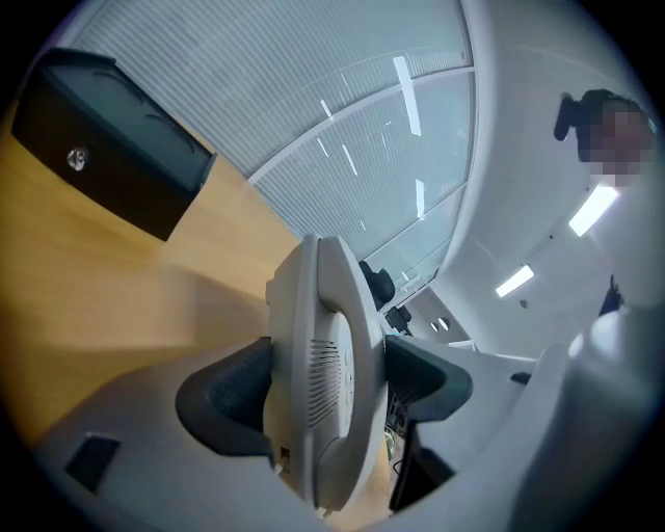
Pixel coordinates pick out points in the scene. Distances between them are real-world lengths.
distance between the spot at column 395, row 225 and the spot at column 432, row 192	45cm
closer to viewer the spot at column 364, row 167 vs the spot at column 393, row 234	The spot at column 364, row 167
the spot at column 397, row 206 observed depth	112cm
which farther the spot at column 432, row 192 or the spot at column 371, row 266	The spot at column 371, row 266
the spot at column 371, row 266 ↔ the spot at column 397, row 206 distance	70cm
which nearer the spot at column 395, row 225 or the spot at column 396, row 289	The spot at column 395, row 225
